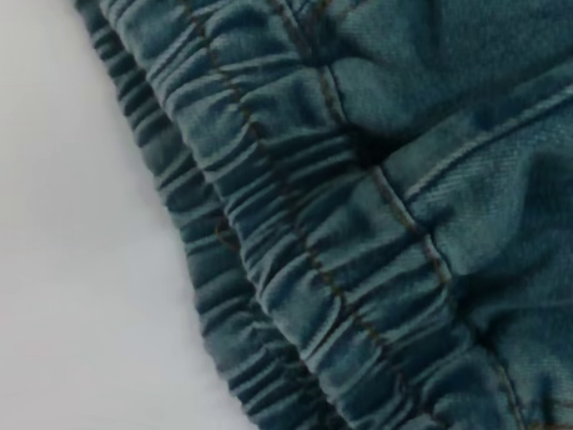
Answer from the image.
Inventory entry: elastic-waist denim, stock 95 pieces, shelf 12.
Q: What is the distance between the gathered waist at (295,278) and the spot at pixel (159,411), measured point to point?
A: Around 6.0 centimeters
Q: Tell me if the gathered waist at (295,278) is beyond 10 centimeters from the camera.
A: Yes
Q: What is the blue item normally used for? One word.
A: Wearing
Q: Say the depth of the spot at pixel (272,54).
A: Around 20.9 centimeters
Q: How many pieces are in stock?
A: There are 95 pieces in stock.
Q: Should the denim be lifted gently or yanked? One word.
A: Gently
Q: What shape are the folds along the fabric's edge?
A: They are narrow, wavy ridges running across the band.
